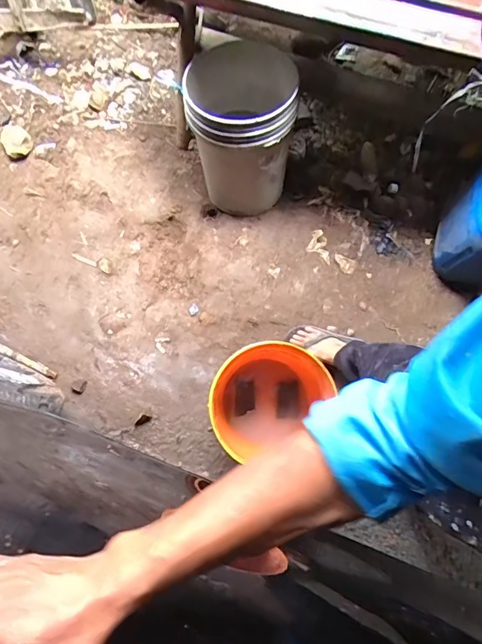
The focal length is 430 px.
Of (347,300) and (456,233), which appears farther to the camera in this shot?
(347,300)

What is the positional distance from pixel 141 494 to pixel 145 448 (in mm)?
662

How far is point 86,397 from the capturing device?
1344 mm

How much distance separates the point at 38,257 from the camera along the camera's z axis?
1436mm

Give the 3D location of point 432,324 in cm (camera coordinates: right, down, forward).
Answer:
(61.3, 0.9, 137.4)

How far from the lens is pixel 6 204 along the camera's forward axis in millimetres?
1478

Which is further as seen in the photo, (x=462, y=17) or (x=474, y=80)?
(x=462, y=17)

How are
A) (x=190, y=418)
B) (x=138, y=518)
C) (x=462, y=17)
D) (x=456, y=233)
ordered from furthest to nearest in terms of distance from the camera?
(x=190, y=418)
(x=456, y=233)
(x=462, y=17)
(x=138, y=518)

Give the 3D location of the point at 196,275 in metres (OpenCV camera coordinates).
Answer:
(-0.144, -0.151, 1.397)

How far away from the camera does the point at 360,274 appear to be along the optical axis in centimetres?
138.3

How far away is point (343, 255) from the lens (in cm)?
140.9

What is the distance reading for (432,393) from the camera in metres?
0.269

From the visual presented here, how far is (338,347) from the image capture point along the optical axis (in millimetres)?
1322

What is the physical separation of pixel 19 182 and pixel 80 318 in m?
0.551

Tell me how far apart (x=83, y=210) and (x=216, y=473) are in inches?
37.80

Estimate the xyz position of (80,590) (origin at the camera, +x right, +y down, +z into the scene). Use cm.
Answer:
(-11.2, 18.7, 29.9)

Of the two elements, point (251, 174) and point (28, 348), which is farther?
point (28, 348)

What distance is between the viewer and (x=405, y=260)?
4.622 feet

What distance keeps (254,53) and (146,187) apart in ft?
1.899

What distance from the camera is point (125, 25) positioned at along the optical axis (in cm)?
162.7

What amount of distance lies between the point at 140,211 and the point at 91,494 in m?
1.020

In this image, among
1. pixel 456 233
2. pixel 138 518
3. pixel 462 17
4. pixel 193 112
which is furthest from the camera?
pixel 456 233

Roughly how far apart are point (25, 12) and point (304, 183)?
1.100m
